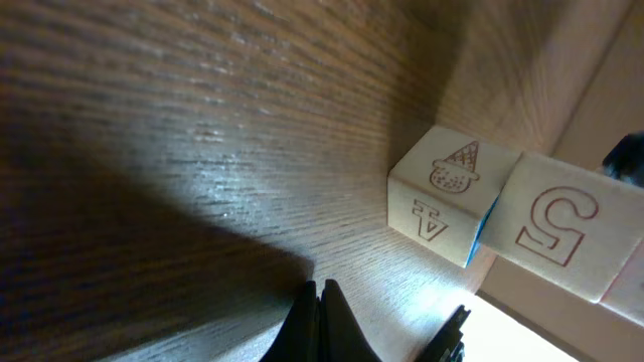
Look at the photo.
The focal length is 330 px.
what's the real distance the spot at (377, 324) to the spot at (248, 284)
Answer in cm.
12.8
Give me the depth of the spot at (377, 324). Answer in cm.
17.9
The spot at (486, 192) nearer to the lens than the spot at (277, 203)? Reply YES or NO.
NO.
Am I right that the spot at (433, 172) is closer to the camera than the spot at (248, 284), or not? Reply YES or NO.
NO.
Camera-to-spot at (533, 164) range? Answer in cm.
8.8
